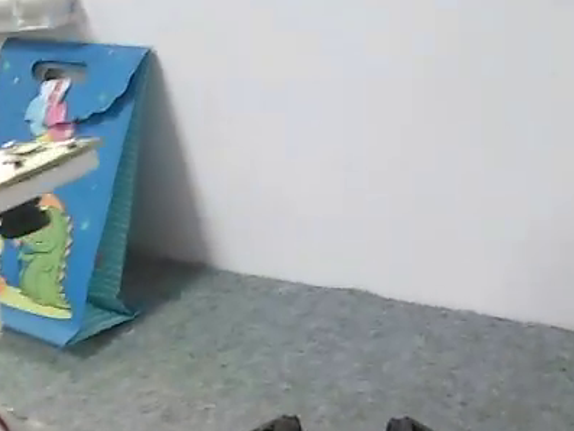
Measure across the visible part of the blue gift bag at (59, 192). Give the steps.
Real size ~ 27.1 cm
Edges: (51, 343), (68, 42)
Size in the image = sqrt((68 - 51)**2 + (343 - 42)**2) = 301 px
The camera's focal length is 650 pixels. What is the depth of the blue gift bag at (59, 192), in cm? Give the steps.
Distance = focal length * real size / size in the image = 650 * 27.1 / 301 = 58.5 cm
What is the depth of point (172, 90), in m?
0.589
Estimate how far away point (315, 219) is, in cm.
59.6
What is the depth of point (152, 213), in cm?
69.8
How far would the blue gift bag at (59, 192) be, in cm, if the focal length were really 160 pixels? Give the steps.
Distance = focal length * real size / size in the image = 160 * 27.1 / 301 = 14.4 cm
